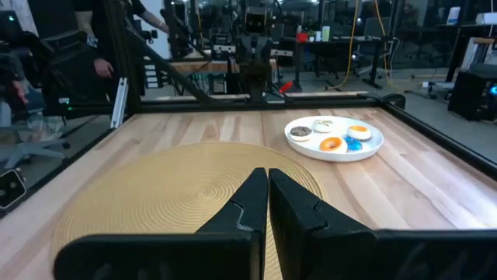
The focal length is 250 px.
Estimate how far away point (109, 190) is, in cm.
39.6
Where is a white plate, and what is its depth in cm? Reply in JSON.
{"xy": [307, 148], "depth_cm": 46.7}
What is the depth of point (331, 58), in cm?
485.6
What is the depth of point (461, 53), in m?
3.94
